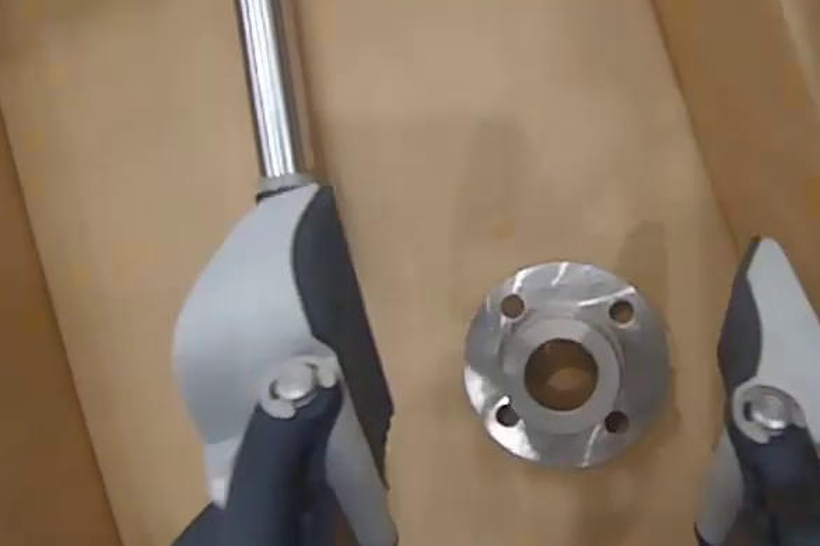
Query: Would a 2.9 in slot accommodate the round metal flange near <568, 385> widthwise? Answer yes or no.
Result: yes
Query: how far is it the round metal flange near <568, 385> to the shiny metal rod near <259, 27>
No need to be exact.
Result: 5 in
